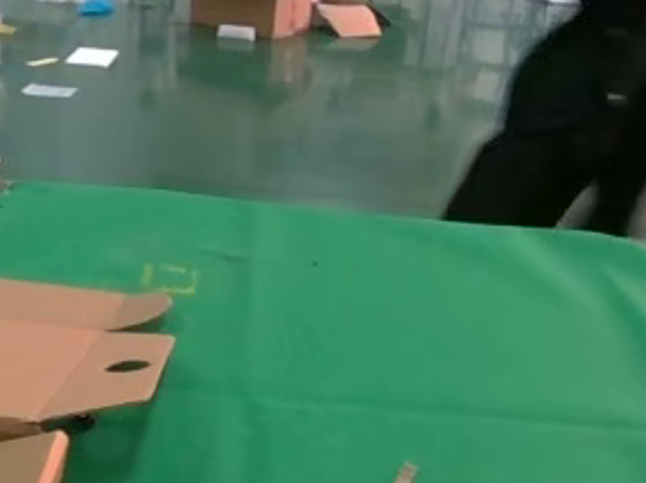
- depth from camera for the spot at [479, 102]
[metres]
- 3.7 m
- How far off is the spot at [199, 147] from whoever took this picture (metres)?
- 3.0 m
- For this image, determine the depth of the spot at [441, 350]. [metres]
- 0.6 m
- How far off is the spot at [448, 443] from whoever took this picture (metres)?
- 0.5 m
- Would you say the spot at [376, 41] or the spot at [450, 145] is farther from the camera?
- The spot at [376, 41]
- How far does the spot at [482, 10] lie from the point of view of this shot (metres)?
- 5.1 m
